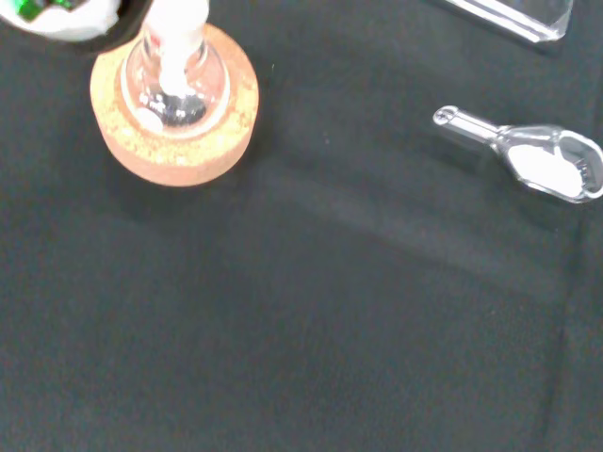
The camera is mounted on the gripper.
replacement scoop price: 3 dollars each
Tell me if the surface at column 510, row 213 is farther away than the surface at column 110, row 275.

yes

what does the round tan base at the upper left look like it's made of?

it looks like it's made of cork.

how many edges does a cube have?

12 edges

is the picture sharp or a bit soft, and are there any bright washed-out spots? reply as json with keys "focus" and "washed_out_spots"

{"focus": "a bit soft", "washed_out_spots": true}

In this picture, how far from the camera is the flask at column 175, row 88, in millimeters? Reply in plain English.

Looking through the camera, the flask at column 175, row 88 is about 261 mm away.

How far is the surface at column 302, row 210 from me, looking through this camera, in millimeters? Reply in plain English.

In camera coordinates, the surface at column 302, row 210 has a depth of 309 mm.

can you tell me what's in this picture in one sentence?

a dark cloth surface with a round-bottomed glass vessel on a tan ring at the upper left, a clear scoop holding something white at the right, and part of a clear object at the top edge.

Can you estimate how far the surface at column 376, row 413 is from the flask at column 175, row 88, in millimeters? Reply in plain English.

As the crow flies, the flask at column 175, row 88 to the surface at column 376, row 413 is 185 mm.

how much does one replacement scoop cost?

3 dollars

